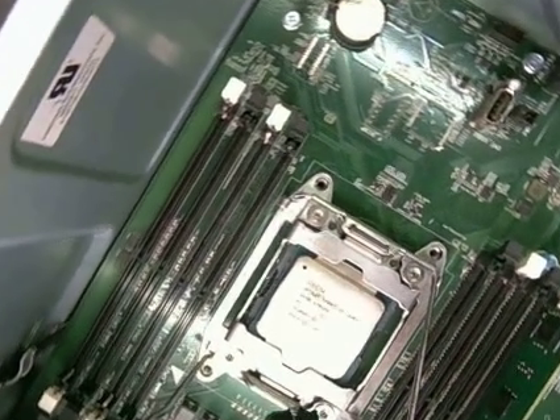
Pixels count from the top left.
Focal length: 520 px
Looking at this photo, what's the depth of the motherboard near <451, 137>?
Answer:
around 8.9 in
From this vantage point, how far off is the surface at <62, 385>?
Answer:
around 8.3 in
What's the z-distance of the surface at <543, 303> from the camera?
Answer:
around 8.6 in
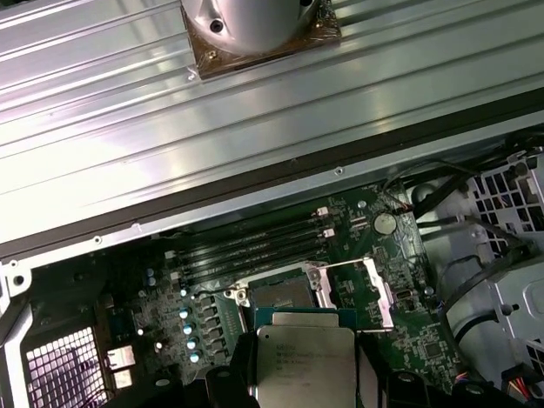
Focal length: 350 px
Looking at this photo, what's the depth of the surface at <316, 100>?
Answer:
around 14.5 in
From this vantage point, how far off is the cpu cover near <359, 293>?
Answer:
around 12.7 in
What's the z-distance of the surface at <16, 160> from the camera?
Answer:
around 14.8 in
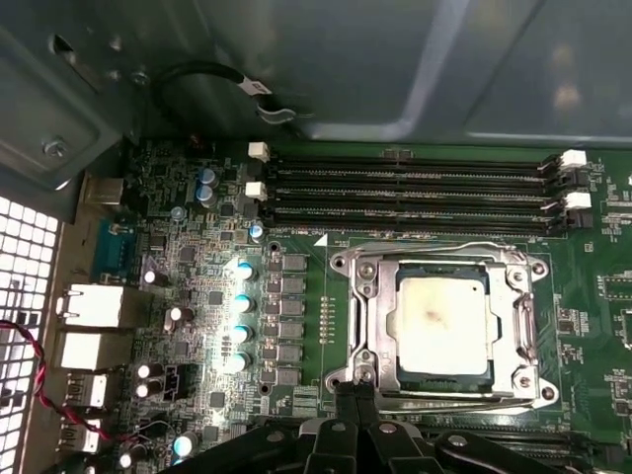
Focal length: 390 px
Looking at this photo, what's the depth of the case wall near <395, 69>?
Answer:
around 6.0 in
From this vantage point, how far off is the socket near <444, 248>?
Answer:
around 7.3 in
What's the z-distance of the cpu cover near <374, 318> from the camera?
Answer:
around 7.0 in
